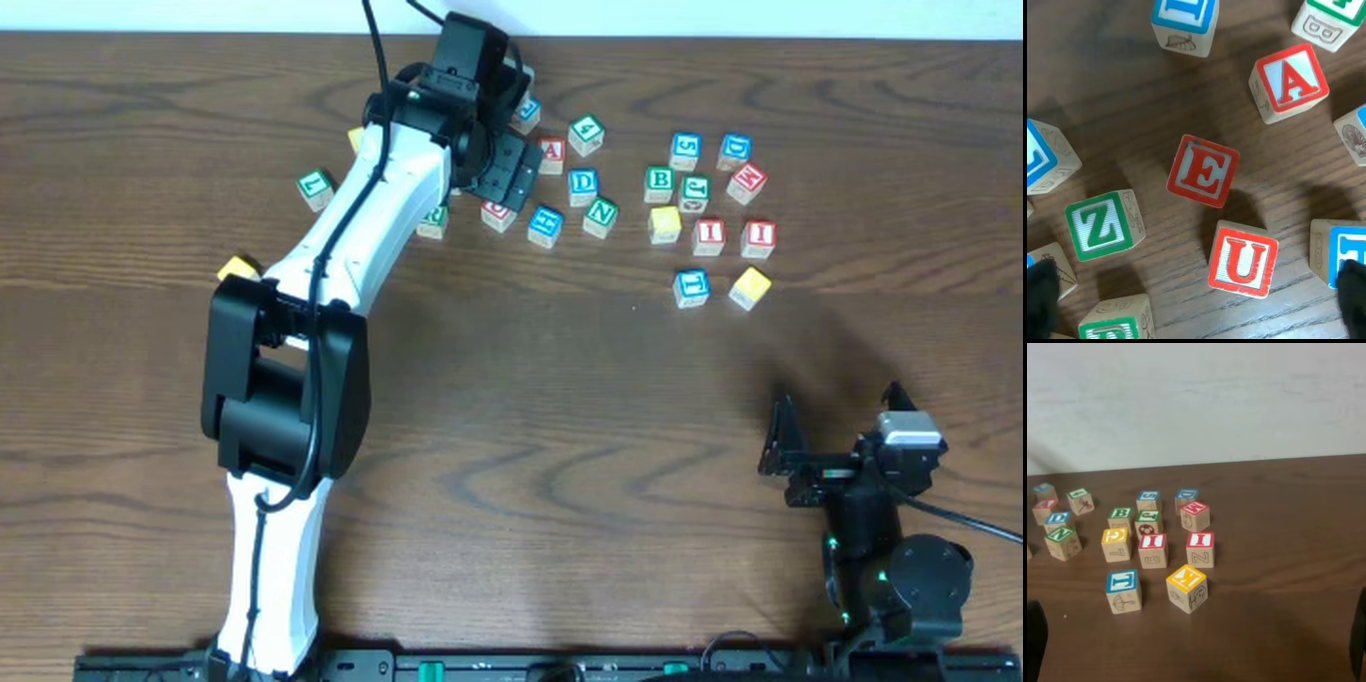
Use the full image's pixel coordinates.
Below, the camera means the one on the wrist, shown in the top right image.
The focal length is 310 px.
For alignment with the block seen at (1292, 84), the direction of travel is right.
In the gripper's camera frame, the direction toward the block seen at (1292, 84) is up.
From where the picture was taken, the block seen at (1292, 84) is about 5.9 inches away.
